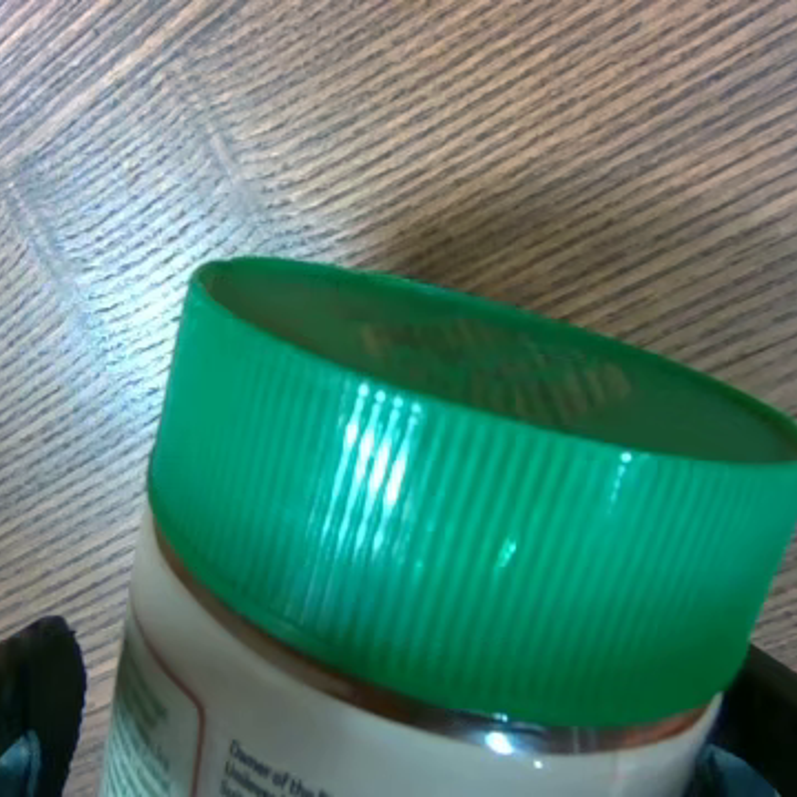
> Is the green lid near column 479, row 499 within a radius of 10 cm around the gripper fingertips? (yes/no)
Yes
